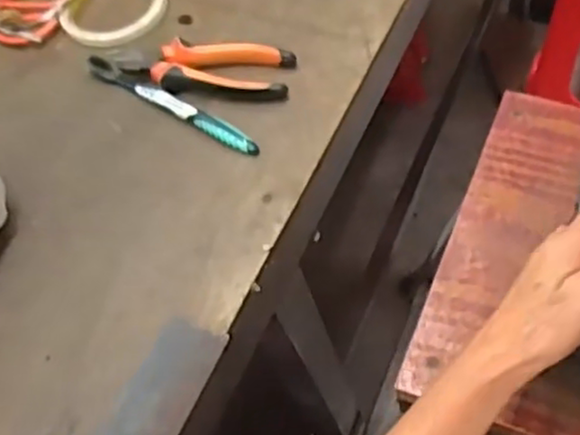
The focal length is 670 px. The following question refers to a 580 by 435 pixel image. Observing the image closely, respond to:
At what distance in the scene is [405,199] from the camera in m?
1.140

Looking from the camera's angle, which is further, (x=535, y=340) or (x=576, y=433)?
(x=576, y=433)

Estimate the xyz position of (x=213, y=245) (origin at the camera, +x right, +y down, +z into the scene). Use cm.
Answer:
(-5.4, 2.1, 53.7)

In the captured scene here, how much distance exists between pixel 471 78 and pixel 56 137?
2.942ft

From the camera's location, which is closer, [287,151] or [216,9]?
[287,151]

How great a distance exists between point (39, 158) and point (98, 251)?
0.109 metres

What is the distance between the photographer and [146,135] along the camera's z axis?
0.599 m

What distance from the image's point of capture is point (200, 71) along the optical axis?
603 millimetres

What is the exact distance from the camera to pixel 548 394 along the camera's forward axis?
1.517 ft

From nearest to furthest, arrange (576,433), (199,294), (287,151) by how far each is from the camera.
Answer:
1. (576,433)
2. (199,294)
3. (287,151)

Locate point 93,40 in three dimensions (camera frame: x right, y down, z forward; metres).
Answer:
(-0.170, -0.160, 0.656)

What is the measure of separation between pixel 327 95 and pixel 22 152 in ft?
0.824

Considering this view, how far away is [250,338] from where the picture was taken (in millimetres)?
536

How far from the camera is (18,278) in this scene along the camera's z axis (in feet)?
1.815

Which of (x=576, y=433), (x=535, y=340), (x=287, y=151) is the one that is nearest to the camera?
(x=535, y=340)

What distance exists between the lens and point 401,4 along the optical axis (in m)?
0.632

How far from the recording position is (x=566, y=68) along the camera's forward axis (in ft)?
3.622

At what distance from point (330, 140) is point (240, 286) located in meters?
0.146

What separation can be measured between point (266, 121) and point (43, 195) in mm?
182

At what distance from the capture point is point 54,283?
1.785ft

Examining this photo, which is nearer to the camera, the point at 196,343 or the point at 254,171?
the point at 196,343

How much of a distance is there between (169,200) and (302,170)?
106mm

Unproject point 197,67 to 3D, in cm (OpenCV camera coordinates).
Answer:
(-7.4, -12.9, 60.4)
